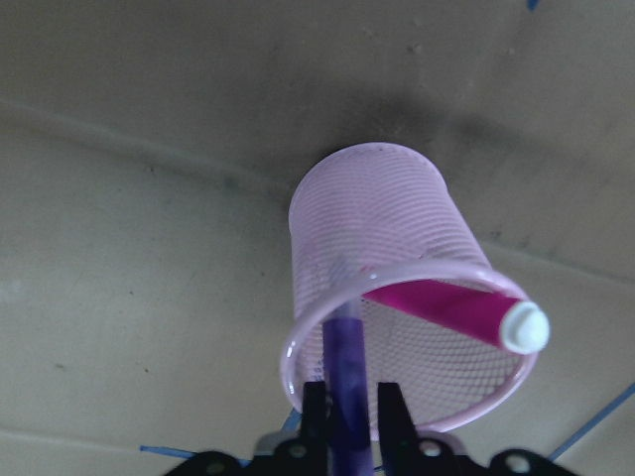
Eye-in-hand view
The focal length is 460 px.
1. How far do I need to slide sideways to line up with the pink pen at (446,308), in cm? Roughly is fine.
The arm's lateral step to align the jaws with the pink pen at (446,308) is 3 centimetres to the right.
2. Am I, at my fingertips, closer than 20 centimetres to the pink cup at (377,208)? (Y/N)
Y
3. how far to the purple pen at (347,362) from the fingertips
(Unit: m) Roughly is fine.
The gap from the gripper tips to the purple pen at (347,362) is around 0.02 metres.
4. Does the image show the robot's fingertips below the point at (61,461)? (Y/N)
N.
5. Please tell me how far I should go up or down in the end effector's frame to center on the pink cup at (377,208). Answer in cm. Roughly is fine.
For the arm to point straight at the pink cup at (377,208), its up/down shift in the gripper frame is 7 centimetres up.
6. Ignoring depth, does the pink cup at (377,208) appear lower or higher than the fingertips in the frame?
In the frame, the pink cup at (377,208) appears higher than the fingertips.
